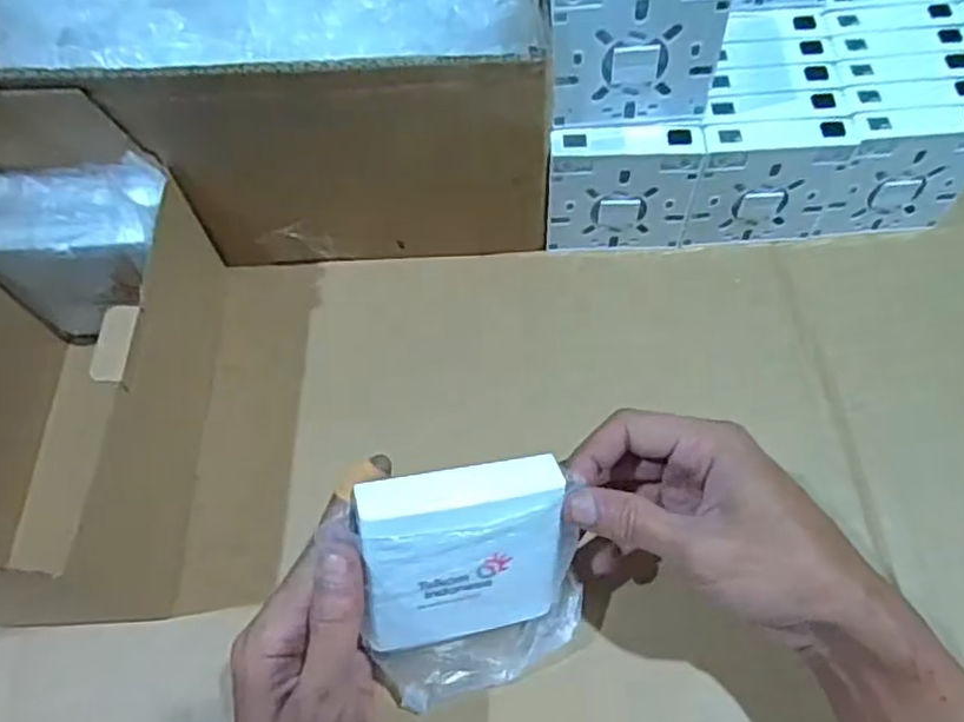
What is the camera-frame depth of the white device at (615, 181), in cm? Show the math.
Edge pixels: (547, 172), (700, 172)
Physical size across the view ≈ 9.2 cm
Apparent size = 700 − 547 = 153 px
Focal length ≈ 720 px
Distance from the camera = focal length × physical size ÷ apparent size = 720 × 9.2 ÷ 153 = 43.3 cm
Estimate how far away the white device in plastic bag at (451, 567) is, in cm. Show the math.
Edge pixels: (453, 468), (486, 690)
Physical size across the view ≈ 10.2 cm
Apparent size = √((486 − 453)² + (690 − 468)²) = 224 px
Distance from the camera = focal length × physical size ÷ apparent size = 720 × 10.2 ÷ 224 = 32.8 cm
